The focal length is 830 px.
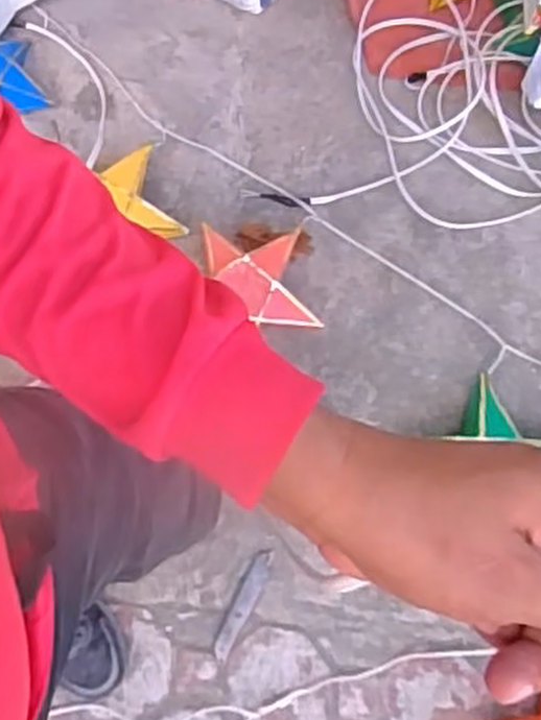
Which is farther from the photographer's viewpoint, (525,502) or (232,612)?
(232,612)

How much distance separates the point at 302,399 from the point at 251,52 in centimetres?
139.8

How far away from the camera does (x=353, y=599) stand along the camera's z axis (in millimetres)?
1406

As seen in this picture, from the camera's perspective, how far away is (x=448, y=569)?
0.304 meters

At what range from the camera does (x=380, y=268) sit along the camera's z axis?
4.882 ft

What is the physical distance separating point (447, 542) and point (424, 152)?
1.331 metres

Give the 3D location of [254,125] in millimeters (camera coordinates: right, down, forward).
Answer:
(-30, -449, 1541)

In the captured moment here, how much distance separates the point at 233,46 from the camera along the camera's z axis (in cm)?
158.4

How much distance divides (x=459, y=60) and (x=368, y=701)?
1.091 m

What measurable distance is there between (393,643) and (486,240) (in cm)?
66.6

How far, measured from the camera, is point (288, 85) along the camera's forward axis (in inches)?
62.27

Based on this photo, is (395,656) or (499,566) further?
(395,656)

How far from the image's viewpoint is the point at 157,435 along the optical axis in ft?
1.124

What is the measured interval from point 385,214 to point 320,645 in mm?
702

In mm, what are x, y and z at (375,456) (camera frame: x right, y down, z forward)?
(36, 31, 313)

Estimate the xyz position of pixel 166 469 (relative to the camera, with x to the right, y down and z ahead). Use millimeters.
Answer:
(-86, 82, 701)

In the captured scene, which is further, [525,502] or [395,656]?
[395,656]

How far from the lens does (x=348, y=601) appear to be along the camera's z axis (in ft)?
4.616

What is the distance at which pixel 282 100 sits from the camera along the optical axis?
1.559m

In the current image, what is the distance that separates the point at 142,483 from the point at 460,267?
37.54 inches

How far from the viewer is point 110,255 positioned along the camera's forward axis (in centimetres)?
31.9
